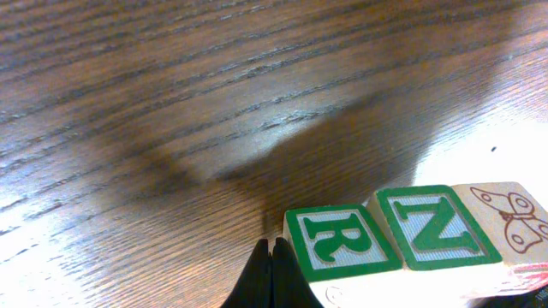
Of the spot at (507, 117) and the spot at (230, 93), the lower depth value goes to the spot at (230, 93).
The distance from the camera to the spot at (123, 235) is 3.0 inches.
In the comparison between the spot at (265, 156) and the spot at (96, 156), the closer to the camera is the spot at (96, 156).
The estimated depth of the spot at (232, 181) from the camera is 3.3 inches.
